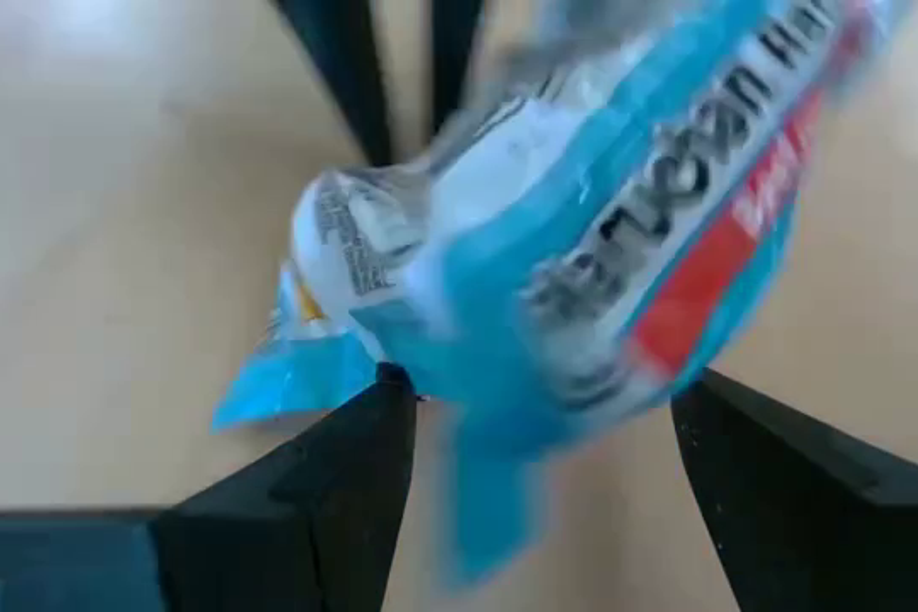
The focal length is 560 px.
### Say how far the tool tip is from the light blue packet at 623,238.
4.3 cm

